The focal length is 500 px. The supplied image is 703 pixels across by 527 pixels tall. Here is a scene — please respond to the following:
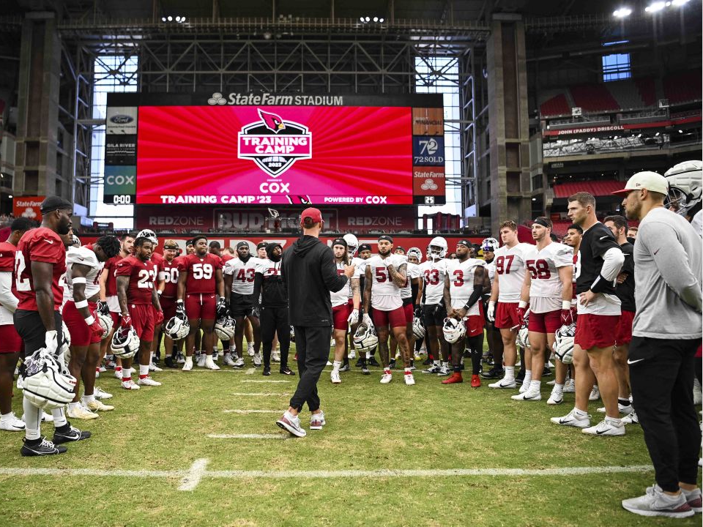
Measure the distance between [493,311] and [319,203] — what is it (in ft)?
68.2

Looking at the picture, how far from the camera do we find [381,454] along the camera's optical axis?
13.7 feet

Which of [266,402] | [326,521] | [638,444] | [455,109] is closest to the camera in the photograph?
[326,521]

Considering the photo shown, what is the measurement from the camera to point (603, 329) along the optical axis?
15.6 feet

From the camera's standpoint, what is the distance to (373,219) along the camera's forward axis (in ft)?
100

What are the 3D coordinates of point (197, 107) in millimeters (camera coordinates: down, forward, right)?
(-8631, 27166, -8561)

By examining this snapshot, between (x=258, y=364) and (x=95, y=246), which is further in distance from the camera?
(x=258, y=364)

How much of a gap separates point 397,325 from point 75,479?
16.3 ft

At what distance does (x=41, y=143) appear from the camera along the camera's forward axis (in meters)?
27.7

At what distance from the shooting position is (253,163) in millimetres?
27140

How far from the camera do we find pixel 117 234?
2441cm

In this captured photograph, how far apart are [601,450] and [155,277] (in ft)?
20.4

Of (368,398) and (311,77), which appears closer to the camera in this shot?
(368,398)

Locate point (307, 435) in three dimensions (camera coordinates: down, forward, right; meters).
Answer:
(1.63, 4.72, -0.42)

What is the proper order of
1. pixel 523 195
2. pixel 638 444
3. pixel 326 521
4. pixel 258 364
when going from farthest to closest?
pixel 523 195, pixel 258 364, pixel 638 444, pixel 326 521

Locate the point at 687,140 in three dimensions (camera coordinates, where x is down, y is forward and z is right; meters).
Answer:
(-7.35, 31.83, 19.88)

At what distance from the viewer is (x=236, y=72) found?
29.9m

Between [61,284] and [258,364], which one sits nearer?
[61,284]

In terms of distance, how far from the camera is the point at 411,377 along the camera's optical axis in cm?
737

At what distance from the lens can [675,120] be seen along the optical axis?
3210cm

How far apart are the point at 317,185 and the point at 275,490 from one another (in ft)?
81.1

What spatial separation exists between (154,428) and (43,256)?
200 cm

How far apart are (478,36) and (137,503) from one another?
32.8 meters
